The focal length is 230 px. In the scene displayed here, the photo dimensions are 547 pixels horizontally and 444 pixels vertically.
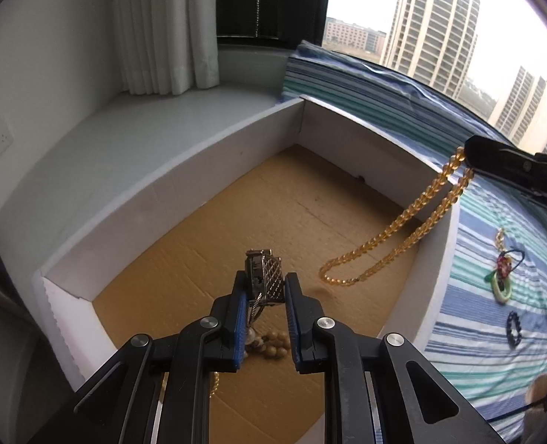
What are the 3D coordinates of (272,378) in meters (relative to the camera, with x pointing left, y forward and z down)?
(0.000, 0.201, 0.165)

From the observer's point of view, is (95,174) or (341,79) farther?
(341,79)

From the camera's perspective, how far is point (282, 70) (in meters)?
0.55

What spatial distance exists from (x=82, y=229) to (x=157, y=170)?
0.11 meters

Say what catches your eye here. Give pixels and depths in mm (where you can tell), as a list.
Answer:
- silver lattice cage pendant [264,277]: 113 mm
- blue-green striped cloth [490,346]
- white-walled cardboard box [192,182]: 279 mm
- dark bead bracelet [513,329]
- grey window ledge [137,131]
- tan wooden bead bracelet [273,346]

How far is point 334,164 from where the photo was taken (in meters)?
0.41

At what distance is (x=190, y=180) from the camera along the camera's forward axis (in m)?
0.27

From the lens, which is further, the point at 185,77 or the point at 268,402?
the point at 185,77

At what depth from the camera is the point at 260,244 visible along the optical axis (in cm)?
29.7

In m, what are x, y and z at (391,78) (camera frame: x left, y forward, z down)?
(-0.330, 0.478, -0.392)

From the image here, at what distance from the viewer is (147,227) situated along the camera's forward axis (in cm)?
25.4

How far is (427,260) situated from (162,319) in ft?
1.08

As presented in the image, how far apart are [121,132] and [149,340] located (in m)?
0.58

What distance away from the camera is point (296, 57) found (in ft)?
1.67

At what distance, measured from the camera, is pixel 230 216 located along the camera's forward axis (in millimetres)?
319

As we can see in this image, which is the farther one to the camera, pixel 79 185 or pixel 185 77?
pixel 185 77

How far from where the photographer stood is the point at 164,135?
0.44 meters

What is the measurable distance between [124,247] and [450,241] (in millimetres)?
385
